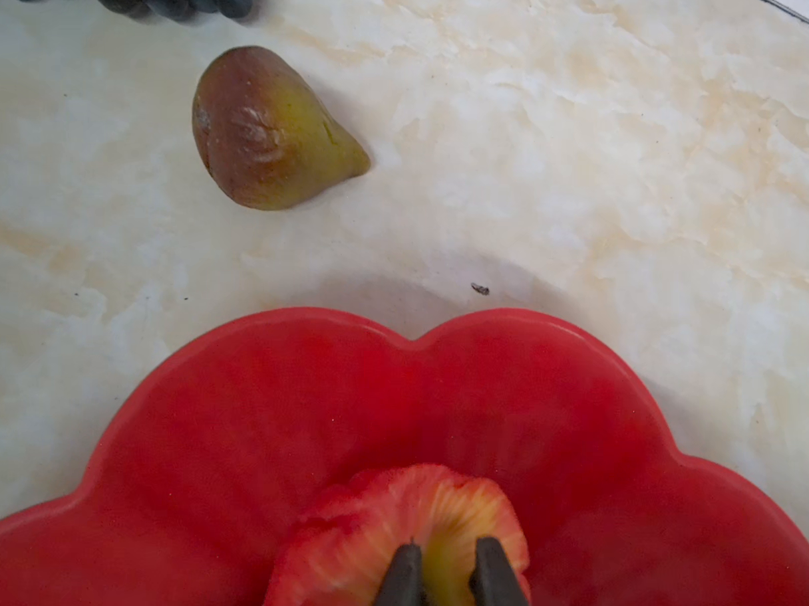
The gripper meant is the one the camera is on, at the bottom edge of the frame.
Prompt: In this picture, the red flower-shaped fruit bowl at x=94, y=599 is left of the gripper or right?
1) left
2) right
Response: 1)

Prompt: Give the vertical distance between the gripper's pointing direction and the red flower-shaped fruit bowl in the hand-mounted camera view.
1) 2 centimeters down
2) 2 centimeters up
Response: 1)

